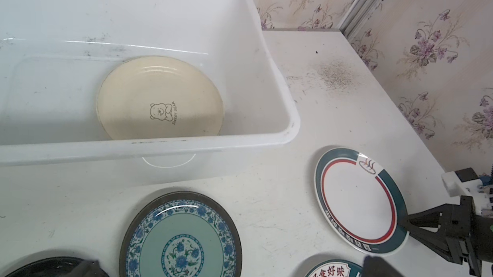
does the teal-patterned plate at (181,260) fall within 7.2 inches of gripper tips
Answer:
nope
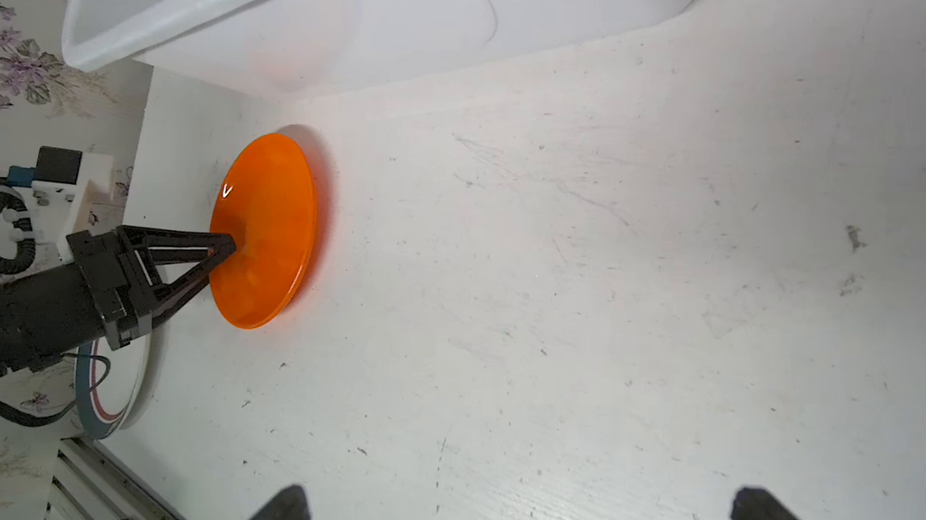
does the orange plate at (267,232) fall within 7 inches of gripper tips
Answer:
nope
